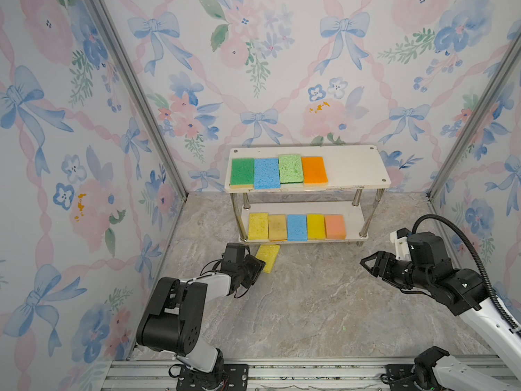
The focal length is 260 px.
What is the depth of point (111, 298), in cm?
77.0
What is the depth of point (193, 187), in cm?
124.7
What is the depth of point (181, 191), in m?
1.224
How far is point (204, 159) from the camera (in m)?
1.121
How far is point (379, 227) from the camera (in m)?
1.112
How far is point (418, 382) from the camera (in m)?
0.721
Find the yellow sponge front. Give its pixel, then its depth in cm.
(316, 229), 100.1 cm
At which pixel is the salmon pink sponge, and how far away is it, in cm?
(335, 225), 101.2 cm
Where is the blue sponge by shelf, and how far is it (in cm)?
(267, 173), 78.2 cm
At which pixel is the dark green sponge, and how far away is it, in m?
(242, 173), 0.770 m
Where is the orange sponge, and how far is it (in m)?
(314, 173), 0.778 m
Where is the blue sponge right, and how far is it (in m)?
(297, 224), 1.019 m
